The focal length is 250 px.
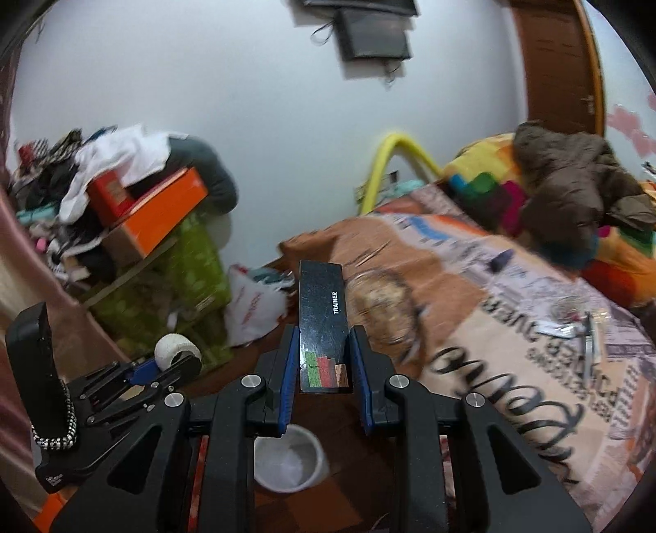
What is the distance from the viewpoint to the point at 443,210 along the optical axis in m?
0.68

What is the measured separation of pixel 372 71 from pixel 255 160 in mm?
765

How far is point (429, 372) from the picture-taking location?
31.6 cm

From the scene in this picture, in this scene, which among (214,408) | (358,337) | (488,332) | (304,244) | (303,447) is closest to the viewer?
(214,408)

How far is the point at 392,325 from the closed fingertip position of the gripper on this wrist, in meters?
0.28

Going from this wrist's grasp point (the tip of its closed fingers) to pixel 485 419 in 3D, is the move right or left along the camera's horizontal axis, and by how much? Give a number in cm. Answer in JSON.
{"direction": "right", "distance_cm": 4.7}

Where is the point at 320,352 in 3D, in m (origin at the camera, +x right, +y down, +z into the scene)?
(0.000, 0.037, 0.111)

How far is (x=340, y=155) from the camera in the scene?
115.4 cm

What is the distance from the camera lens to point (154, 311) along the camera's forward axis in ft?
2.01

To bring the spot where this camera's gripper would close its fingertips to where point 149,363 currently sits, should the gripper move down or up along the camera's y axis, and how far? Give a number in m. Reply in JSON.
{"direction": "down", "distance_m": 0.041}

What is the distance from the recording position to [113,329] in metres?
0.55

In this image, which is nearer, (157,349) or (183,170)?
(157,349)

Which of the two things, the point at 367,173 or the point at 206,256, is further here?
the point at 367,173

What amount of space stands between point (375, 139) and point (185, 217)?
3.448 ft

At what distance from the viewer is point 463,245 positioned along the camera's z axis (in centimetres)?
46.2

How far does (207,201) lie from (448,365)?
2.934 feet

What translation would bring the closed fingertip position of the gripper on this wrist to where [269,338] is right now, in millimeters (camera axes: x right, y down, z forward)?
(-208, 239, 876)

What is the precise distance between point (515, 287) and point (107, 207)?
33.56 inches

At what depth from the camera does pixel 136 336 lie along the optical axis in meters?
0.60

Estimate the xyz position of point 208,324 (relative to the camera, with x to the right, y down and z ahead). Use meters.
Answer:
(-0.412, 0.193, 0.852)

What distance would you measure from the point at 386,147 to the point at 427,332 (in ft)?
3.70

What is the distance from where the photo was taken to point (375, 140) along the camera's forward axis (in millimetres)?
1189

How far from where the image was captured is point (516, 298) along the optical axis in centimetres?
33.9

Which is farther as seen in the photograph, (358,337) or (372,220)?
(372,220)

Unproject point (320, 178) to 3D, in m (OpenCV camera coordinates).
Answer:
(0.001, -0.454, 1.172)

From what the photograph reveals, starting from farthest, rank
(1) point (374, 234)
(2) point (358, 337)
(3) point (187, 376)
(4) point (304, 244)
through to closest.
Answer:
(4) point (304, 244), (1) point (374, 234), (3) point (187, 376), (2) point (358, 337)

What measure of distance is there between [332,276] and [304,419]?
74.9 cm
